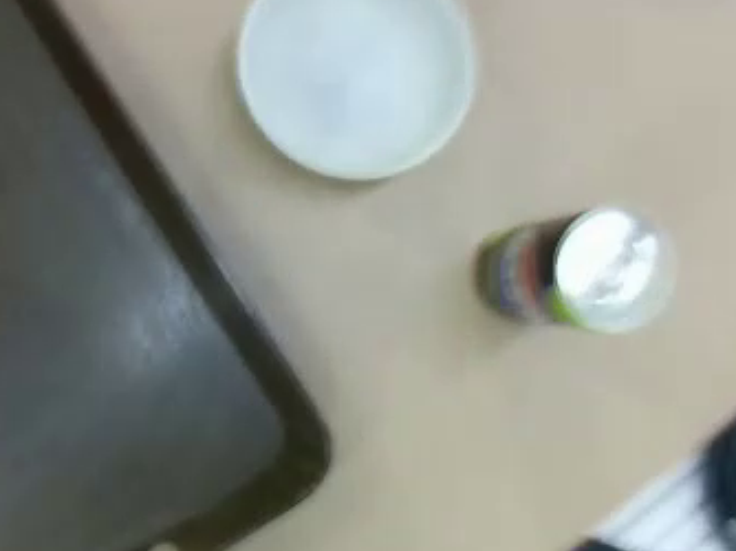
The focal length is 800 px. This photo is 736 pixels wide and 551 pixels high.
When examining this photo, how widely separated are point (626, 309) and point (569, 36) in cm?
19.5

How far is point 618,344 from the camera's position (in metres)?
0.440

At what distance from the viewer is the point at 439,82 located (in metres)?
0.416

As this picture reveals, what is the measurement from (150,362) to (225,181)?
0.327ft

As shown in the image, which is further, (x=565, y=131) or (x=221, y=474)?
(x=565, y=131)

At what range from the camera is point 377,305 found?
0.415 meters

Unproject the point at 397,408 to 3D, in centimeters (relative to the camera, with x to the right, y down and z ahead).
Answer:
(1.6, 6.9, 41.5)

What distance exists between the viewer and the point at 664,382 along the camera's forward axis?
44.5cm

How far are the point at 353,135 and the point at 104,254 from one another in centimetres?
14.2

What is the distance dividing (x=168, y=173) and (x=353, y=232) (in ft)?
0.328

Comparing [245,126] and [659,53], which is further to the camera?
[659,53]

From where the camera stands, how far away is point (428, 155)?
42.1cm

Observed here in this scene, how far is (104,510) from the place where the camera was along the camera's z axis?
0.384 metres

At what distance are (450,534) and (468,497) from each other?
0.074ft

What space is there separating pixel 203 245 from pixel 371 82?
0.415 feet

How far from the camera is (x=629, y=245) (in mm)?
321

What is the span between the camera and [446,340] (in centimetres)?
42.1

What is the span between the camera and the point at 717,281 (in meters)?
0.454

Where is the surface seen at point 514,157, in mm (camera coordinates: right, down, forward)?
(81, -64, 432)

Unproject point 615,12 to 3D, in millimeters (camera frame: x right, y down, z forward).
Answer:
(152, -157, 449)

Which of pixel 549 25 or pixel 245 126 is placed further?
pixel 549 25
